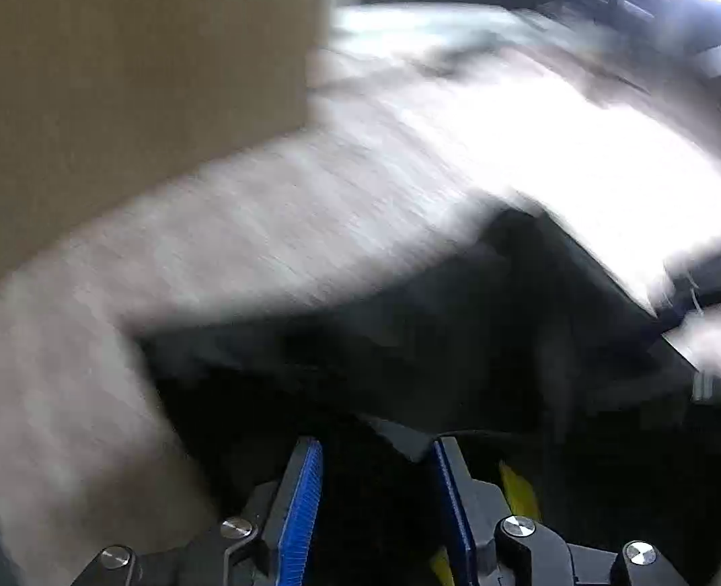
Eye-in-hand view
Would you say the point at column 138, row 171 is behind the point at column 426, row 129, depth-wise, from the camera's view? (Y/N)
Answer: N.
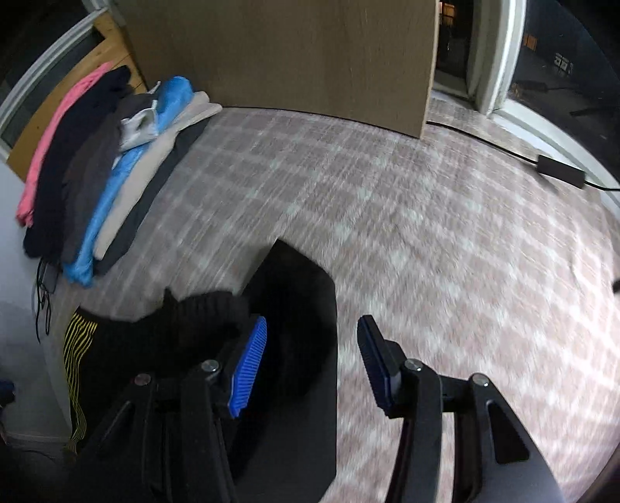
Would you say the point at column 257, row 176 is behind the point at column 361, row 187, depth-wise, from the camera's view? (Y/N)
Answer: Y.
